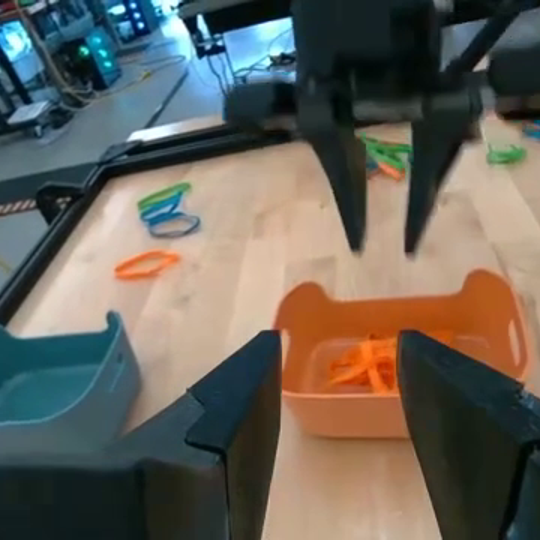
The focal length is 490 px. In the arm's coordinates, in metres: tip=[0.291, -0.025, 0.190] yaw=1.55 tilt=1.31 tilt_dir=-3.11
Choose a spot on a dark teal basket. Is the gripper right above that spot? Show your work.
Dark teal basket: at (35, 395)
Spot straight below the gripper: below the picture
Error right in the picture: about -0.278 m
Error up in the picture: about 0.194 m
Picture right, in the arm's axes = (cos(yaw), sin(yaw)) = (cos(1.55), sin(1.55)) = (0.021, 1.000)
Picture up, in the arm's axes = (-sin(yaw), cos(yaw)) = (-1.000, 0.021)
Move = error right * picture right + error up * picture up = -0.278 * (0.021, 1.000) + 0.194 * (-1.000, 0.021) = (-0.200, -0.274) m
New position = tip + move = (0.291, -0.025) + (-0.200, -0.274) = (0.091, -0.299) m
Length of the move = sqrt((-0.200)^2 + (-0.274)^2) = 0.339 m
Lined up (within 0.02 m)? 0.339 >= 0.02, so no
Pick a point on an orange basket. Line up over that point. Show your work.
Orange basket: at (471, 320)
Spot straight below the gripper: below the picture
Error right in the picture: about 0.077 m
Error up in the picture: about 0.180 m
Picture right, in the arm's axes = (cos(yaw), sin(yaw)) = (cos(1.55), sin(1.55)) = (0.021, 1.000)
Picture up, in the arm's axes = (-sin(yaw), cos(yaw)) = (-1.000, 0.021)
Move = error right * picture right + error up * picture up = 0.077 * (0.021, 1.000) + 0.180 * (-1.000, 0.021) = (-0.178, 0.081) m
New position = tip + move = (0.291, -0.025) + (-0.178, 0.081) = (0.113, 0.056) m
Length of the move = sqrt((-0.178)^2 + 0.081^2) = 0.196 m
Already lined up (within 0.02 m)? 0.196 >= 0.02, so no
